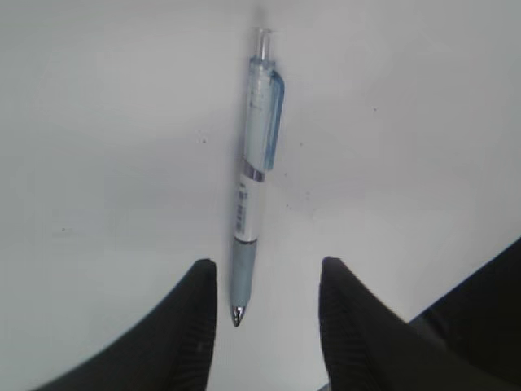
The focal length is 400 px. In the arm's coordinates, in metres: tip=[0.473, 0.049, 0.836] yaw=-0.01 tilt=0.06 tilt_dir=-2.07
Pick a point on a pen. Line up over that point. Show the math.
Pen: at (253, 171)
Where the gripper would land: (271, 183)
Gap right in the image ≈ -0.008 m
Gap up in the image ≈ 0.009 m
Image right, in the arm's axes = (cos(yaw), sin(yaw)) = (cos(-0.01), sin(-0.01)) = (1.000, -0.010)
Image up, in the arm's axes = (-sin(yaw), cos(yaw)) = (0.010, 1.000)
Move = gap right × image right + gap up × image up = -0.008 × (1.000, -0.010) + 0.009 × (0.010, 1.000) = (-0.008, 0.009) m
Goal = tip + move = (0.473, 0.049) + (-0.008, 0.009) = (0.465, 0.058) m
Length of the move = √((-0.008)² + 0.009²) = 0.012 m
Lined up before the move (within 0.02 m)? 0.012 < 0.02, so yes
